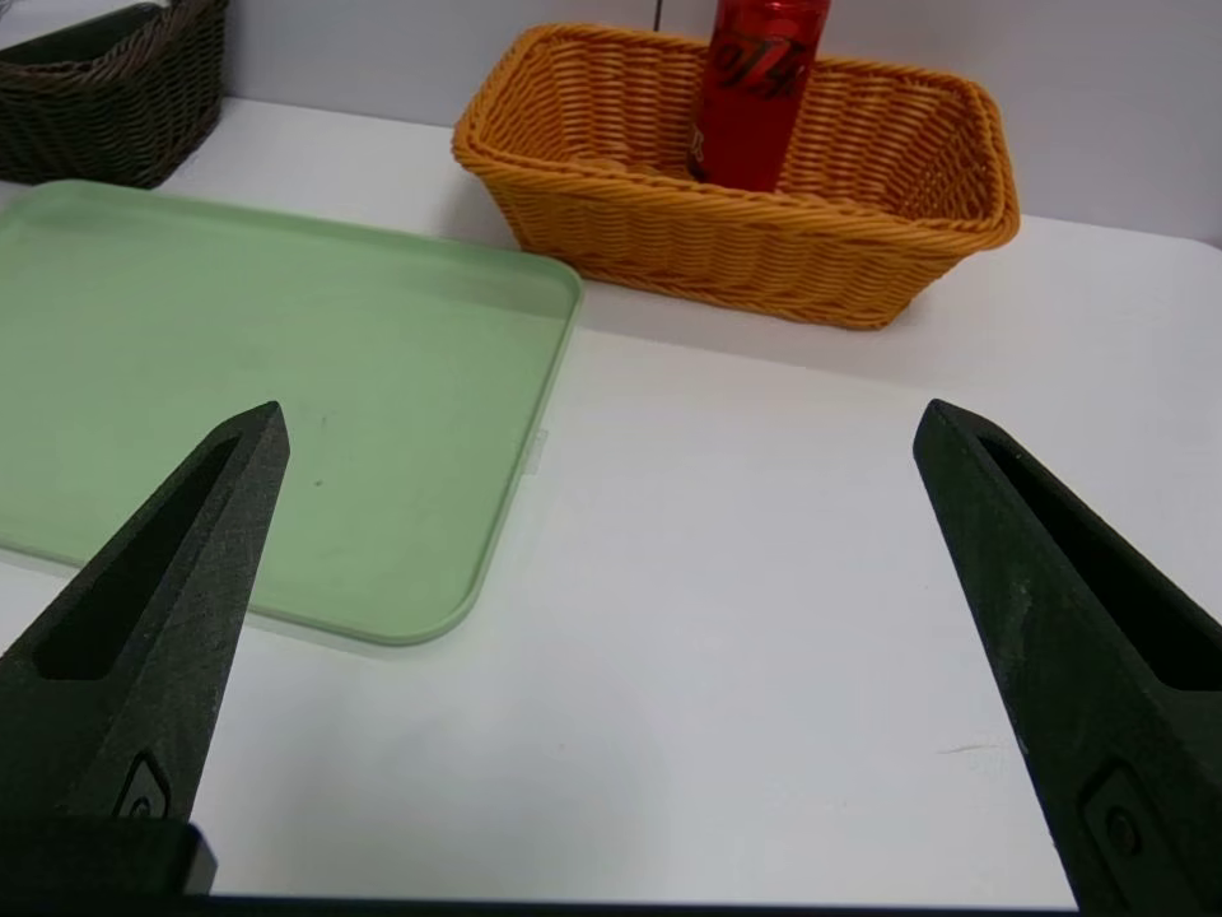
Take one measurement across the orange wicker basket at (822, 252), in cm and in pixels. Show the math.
Physical span ≈ 28.9 cm
Edge pixels: (453, 140), (1018, 215)
Span in the image = √((1018 - 453)² + (215 - 140)²) = 570 px
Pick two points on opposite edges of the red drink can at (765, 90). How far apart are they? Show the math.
Physical span ≈ 5.4 cm
Edge pixels: (702, 76), (802, 98)
Span in the image = √((802 - 702)² + (98 - 76)²) = 102 px
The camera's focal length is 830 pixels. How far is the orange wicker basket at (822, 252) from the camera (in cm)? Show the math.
Distance from the camera = focal length · physical span / span in the image = 830 · 28.9 / 570 = 42.1 cm
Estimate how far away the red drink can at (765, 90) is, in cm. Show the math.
Distance from the camera = focal length · physical span / span in the image = 830 · 5.4 / 102 = 43.9 cm
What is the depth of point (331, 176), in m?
0.583
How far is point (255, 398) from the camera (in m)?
0.430
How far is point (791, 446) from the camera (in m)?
0.417
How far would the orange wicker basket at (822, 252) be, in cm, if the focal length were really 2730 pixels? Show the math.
Distance from the camera = focal length · physical span / span in the image = 2730 · 28.9 / 570 = 138.4 cm
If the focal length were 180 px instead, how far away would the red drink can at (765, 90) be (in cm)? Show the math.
Distance from the camera = focal length · physical span / span in the image = 180 · 5.4 / 102 = 9.5 cm
